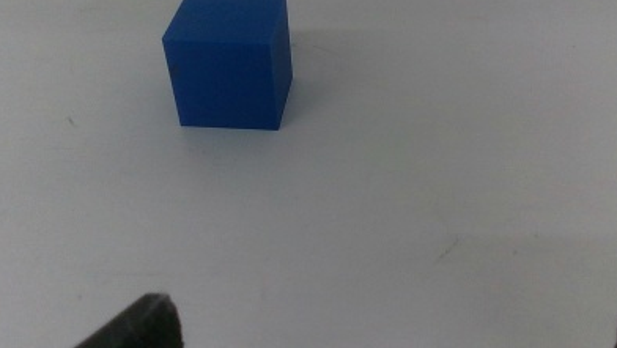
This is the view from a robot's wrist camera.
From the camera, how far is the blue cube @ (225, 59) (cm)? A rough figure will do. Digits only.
34

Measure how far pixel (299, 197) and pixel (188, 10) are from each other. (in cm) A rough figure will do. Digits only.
11

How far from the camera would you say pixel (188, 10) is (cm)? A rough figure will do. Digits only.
36

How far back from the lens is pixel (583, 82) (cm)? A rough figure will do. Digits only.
39

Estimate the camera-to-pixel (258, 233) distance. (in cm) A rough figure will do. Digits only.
31

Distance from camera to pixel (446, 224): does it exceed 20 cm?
yes

